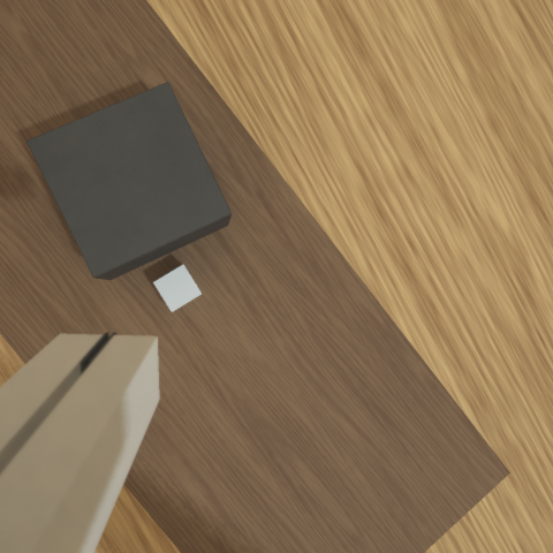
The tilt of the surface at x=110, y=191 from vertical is 90°.
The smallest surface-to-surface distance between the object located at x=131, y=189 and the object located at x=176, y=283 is 15 mm.
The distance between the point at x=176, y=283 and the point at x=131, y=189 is 76 mm.
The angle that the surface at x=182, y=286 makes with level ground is 0°.
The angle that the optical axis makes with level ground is 81°.
